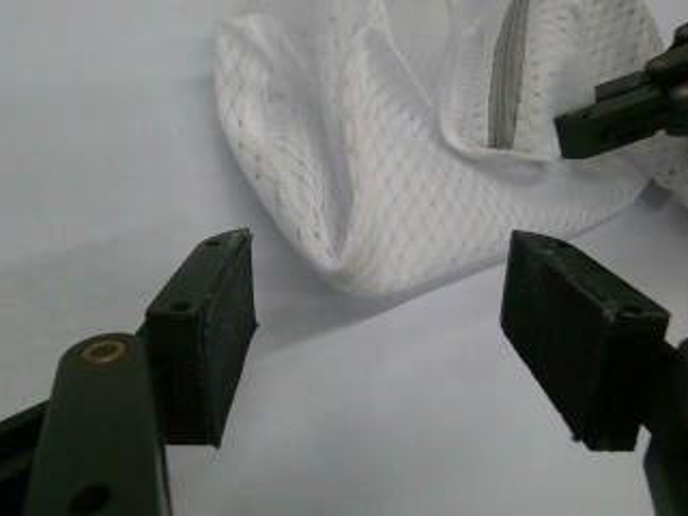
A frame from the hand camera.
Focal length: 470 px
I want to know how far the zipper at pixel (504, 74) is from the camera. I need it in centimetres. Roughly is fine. Approximately 22 cm.
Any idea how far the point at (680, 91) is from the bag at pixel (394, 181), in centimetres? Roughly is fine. Approximately 13 cm.
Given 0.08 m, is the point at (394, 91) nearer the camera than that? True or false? False.
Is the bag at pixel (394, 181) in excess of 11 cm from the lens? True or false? True.
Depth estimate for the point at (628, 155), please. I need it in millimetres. Approximately 249 mm.
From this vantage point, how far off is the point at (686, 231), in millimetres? Approximately 264 mm.
